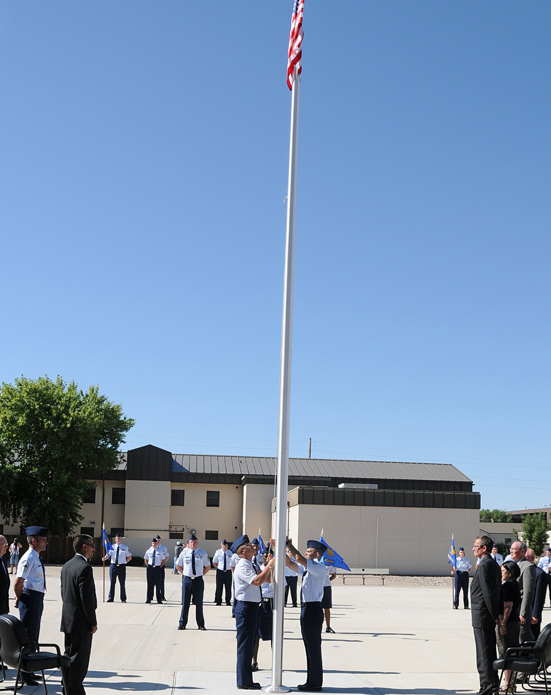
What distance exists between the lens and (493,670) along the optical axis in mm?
9730

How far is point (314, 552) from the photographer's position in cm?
1177

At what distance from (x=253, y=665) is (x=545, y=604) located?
1942 cm

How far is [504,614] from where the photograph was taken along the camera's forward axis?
10.1m

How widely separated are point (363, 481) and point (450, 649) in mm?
45491

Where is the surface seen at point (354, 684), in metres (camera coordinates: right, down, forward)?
(1.09, 4.62, 10.81)

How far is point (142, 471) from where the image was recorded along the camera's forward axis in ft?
192

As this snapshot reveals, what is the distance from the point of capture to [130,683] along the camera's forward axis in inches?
414

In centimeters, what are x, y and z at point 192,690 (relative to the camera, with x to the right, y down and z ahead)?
(-105, 437, 1007)

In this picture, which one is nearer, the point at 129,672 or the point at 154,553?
the point at 129,672

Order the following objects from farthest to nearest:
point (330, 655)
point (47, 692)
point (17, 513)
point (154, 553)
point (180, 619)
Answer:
point (17, 513)
point (154, 553)
point (180, 619)
point (330, 655)
point (47, 692)

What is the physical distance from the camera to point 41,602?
11128 millimetres

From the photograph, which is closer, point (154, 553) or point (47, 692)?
point (47, 692)

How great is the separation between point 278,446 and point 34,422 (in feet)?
143

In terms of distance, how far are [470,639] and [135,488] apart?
146 ft

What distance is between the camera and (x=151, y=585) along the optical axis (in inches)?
929

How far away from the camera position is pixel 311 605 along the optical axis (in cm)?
1049

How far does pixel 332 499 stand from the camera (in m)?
45.7

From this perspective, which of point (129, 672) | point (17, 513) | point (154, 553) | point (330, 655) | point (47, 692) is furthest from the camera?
point (17, 513)

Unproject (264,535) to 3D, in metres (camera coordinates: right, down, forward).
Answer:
(-0.77, 13.64, 57.28)

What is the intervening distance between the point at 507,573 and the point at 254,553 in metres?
4.70

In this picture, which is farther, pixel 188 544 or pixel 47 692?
pixel 188 544

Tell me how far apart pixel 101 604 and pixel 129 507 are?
3577 centimetres
